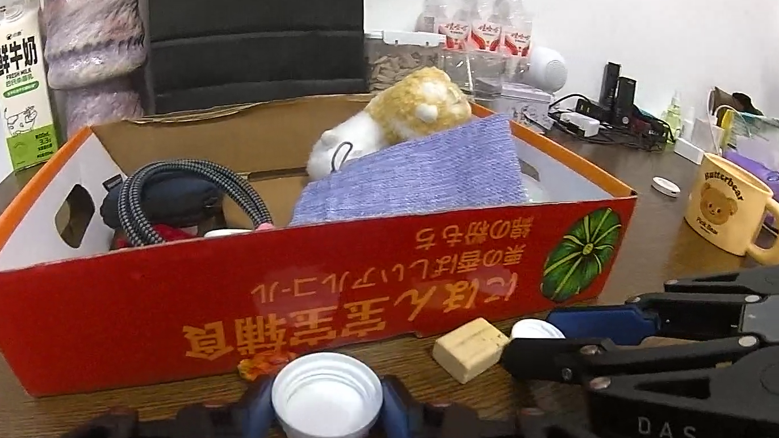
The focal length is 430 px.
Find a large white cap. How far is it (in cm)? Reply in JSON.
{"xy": [327, 404], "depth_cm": 14.5}
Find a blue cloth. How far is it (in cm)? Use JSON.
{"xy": [418, 180], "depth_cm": 24.8}
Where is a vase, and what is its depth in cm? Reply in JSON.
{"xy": [95, 44], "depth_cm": 37.6}
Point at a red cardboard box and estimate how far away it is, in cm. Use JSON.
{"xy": [163, 322], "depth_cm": 15.4}
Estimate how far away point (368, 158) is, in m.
0.268
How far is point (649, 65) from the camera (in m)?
0.656
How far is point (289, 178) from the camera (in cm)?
36.5
